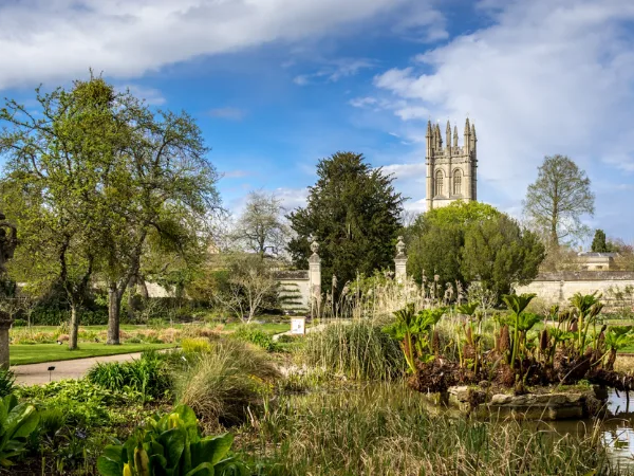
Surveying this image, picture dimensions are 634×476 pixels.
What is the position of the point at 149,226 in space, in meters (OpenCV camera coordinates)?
(-4.13, -0.27, 16.95)

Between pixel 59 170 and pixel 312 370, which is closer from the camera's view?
pixel 312 370

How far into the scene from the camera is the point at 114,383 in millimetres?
7690

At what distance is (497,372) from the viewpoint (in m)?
8.61

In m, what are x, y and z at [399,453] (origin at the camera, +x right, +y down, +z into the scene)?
(0.56, 1.44, 4.62)

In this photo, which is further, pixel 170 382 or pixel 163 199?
pixel 163 199

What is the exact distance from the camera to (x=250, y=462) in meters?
4.39

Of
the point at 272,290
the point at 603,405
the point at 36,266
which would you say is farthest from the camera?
the point at 272,290

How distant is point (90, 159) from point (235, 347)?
8466 millimetres

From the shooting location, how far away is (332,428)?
5.46m

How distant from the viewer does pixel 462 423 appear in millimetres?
5602

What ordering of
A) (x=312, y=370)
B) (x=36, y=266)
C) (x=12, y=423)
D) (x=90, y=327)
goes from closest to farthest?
(x=12, y=423), (x=312, y=370), (x=36, y=266), (x=90, y=327)

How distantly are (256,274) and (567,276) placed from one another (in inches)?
645

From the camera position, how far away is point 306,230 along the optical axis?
115 feet

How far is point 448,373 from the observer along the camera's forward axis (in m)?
8.85

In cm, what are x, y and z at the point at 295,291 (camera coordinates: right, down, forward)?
(-109, 268, 3453)

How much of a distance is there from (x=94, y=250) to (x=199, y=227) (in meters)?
4.21

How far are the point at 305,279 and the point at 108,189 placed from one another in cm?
2011

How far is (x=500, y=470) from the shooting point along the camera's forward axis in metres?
4.31

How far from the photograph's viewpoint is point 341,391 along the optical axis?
26.9 feet

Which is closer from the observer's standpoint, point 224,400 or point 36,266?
point 224,400

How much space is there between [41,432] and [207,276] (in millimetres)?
26074

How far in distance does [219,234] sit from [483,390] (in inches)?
599
